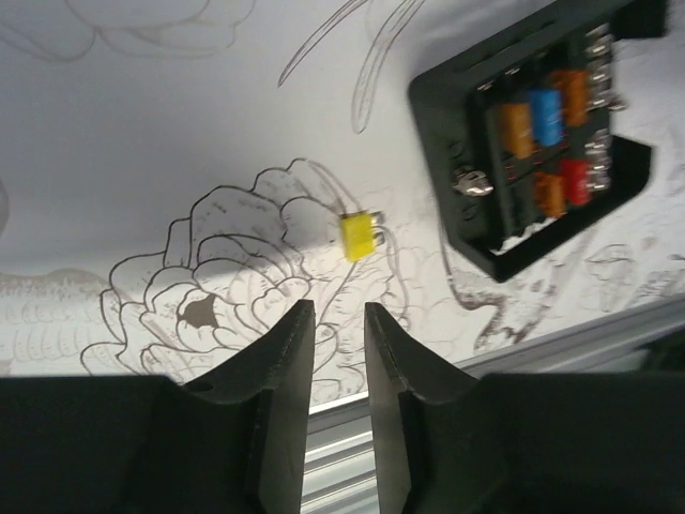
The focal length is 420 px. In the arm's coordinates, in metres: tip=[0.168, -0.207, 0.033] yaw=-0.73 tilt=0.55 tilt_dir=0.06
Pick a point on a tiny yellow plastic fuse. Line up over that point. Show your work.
Tiny yellow plastic fuse: pixel (358, 225)
Where the gripper would land: (300, 270)
Error right in the picture: about 0.024 m
Error up in the picture: about 0.018 m
Picture right, in the arm's axes = (cos(yaw), sin(yaw)) = (cos(-0.73), sin(-0.73)) = (0.745, -0.667)
Picture up, in the arm's axes = (-sin(yaw), cos(yaw)) = (0.667, 0.745)
Move = error right * picture right + error up * picture up = 0.024 * (0.745, -0.667) + 0.018 * (0.667, 0.745) = (0.030, -0.003) m
Goal = tip + move = (0.168, -0.207) + (0.030, -0.003) = (0.198, -0.210) m
Distance to move = sqrt(0.030^2 + (-0.003)^2) = 0.030 m
Lined up to begin with (within 0.02 m)? 0.030 >= 0.02, so no
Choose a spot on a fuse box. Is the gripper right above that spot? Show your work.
Fuse box: pixel (529, 166)
Where the gripper would land: (300, 270)
Error right in the picture: about 0.087 m
Error up in the picture: about 0.040 m
Picture right, in the arm's axes = (cos(yaw), sin(yaw)) = (cos(-0.73), sin(-0.73)) = (0.745, -0.667)
Picture up, in the arm's axes = (-sin(yaw), cos(yaw)) = (0.667, 0.745)
Move = error right * picture right + error up * picture up = 0.087 * (0.745, -0.667) + 0.040 * (0.667, 0.745) = (0.091, -0.028) m
Goal = tip + move = (0.168, -0.207) + (0.091, -0.028) = (0.259, -0.235) m
Distance to move = sqrt(0.091^2 + (-0.028)^2) = 0.095 m
Lined up (within 0.02 m)? 0.095 >= 0.02, so no
